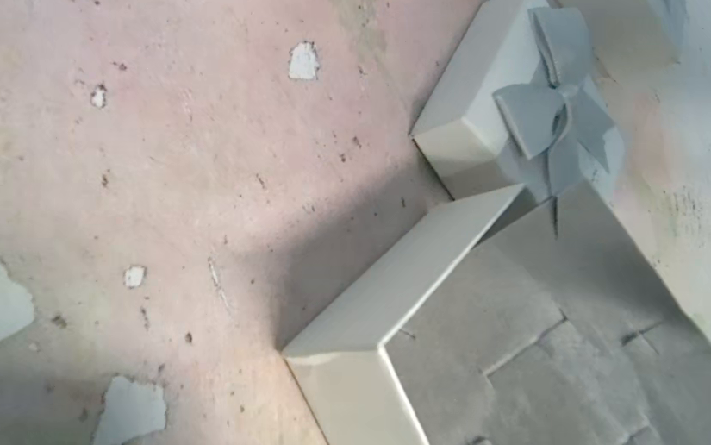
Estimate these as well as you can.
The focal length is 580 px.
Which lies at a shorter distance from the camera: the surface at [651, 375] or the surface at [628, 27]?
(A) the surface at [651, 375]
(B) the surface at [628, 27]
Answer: (A)
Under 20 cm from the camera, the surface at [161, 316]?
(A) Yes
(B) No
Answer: (A)
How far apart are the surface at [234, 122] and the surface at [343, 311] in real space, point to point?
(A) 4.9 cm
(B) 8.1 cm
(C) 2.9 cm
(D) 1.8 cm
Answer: (A)
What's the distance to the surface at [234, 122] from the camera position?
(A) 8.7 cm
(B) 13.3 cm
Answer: (B)
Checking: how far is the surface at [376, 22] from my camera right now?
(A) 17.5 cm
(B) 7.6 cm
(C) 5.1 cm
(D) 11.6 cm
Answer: (A)
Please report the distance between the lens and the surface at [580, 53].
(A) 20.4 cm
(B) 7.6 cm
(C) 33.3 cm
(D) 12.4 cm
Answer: (A)
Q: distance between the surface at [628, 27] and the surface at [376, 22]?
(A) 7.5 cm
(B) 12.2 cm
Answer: (B)
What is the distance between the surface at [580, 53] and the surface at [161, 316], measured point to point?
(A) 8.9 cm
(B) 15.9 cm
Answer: (B)
